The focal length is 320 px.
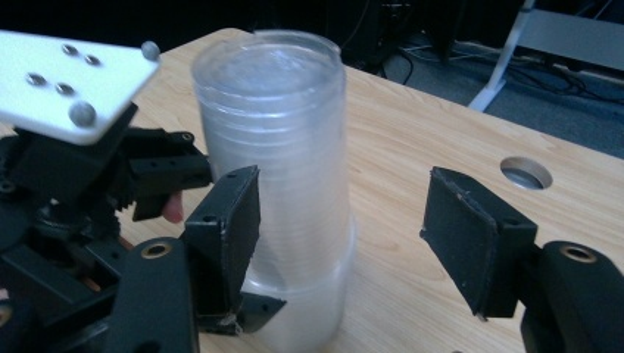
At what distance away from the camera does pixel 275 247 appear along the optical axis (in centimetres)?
13.3

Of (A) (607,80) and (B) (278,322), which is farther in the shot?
(A) (607,80)

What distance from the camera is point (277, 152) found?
0.351ft

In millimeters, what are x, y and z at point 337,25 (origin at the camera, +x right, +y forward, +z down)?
(113, 1371, -646)

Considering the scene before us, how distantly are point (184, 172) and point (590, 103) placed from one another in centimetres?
195.3

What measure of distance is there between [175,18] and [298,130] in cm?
125.1

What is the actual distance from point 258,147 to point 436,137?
1.042 ft

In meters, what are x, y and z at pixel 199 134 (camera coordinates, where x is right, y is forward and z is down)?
(-0.133, 0.379, -0.049)

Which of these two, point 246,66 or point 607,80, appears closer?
point 246,66

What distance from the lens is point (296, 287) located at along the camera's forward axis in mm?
148

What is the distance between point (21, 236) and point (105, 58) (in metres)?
0.07

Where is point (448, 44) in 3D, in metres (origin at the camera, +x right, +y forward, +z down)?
(0.644, 1.501, -0.619)

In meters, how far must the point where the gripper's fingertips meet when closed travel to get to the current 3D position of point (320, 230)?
0.03

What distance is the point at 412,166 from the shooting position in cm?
33.9

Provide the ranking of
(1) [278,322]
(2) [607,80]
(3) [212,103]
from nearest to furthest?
(3) [212,103]
(1) [278,322]
(2) [607,80]

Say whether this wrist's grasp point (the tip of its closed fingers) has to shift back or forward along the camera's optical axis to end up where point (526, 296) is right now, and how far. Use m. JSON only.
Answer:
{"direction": "back", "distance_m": 0.045}

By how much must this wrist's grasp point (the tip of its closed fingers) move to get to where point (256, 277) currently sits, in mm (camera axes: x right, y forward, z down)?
(-34, 37, 41)

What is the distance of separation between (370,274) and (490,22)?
6.782 feet

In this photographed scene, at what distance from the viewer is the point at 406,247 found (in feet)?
0.89

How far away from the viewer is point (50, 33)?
83.6cm

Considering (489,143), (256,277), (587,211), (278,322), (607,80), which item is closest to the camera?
(256,277)

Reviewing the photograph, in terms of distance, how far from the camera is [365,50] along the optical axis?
5.025 feet

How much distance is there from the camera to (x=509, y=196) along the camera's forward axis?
12.23 inches

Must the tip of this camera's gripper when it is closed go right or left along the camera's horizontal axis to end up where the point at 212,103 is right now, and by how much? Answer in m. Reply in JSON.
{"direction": "left", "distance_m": 0.041}

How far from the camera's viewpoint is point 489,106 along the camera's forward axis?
4.856ft

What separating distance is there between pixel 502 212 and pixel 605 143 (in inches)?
66.61

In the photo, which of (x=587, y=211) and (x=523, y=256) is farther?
(x=587, y=211)
